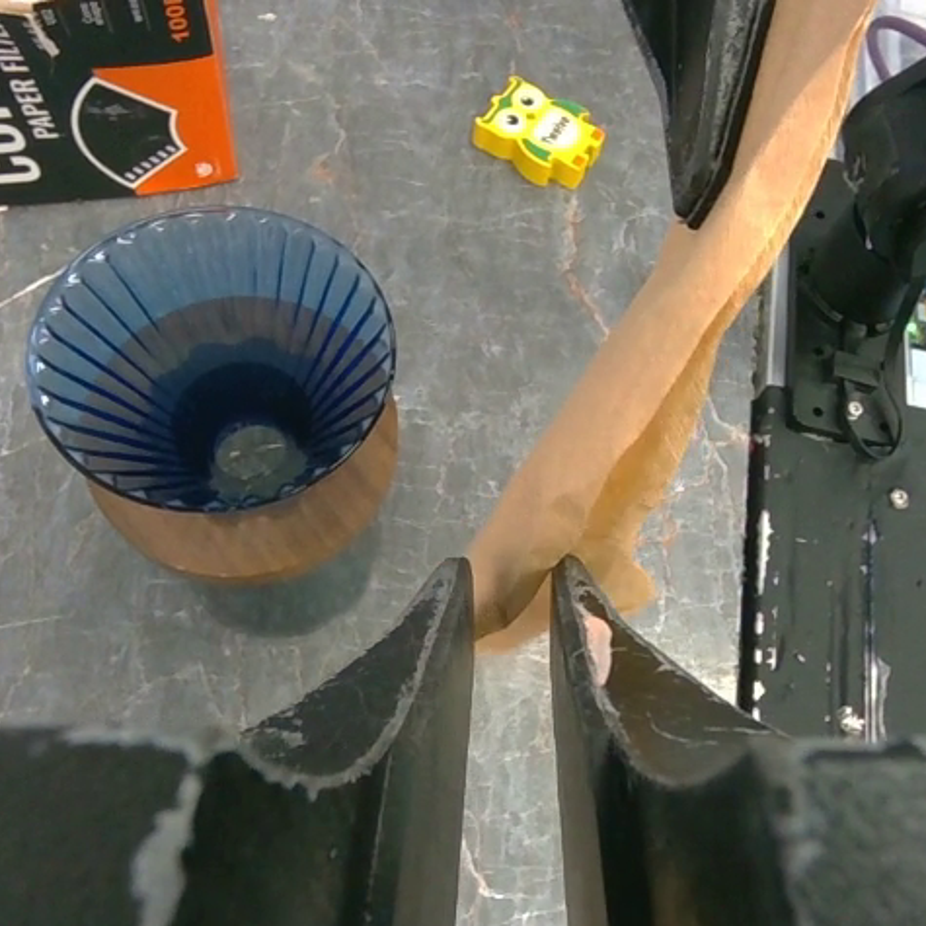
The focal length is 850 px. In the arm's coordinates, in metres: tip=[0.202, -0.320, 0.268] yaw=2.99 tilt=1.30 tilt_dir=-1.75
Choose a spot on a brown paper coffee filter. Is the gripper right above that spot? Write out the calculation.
Brown paper coffee filter: pixel (595, 472)
Spot straight below the gripper: (509, 575)
Error right in the picture ≈ 0.013 m
Error up in the picture ≈ 0.014 m
Picture right, in the arm's axes = (cos(yaw), sin(yaw)) = (cos(2.99), sin(2.99)) = (-0.989, 0.151)
Picture up, in the arm's axes = (-sin(yaw), cos(yaw)) = (-0.151, -0.989)
Move = error right × picture right + error up × picture up = 0.013 × (-0.989, 0.151) + 0.014 × (-0.151, -0.989) = (-0.015, -0.012) m
Goal = tip + move = (0.202, -0.320) + (-0.015, -0.012) = (0.187, -0.332) m
Length of the move = √((-0.015)² + (-0.012)²) = 0.019 m
Lined up (within 0.02 m)? 0.019 < 0.02, so yes
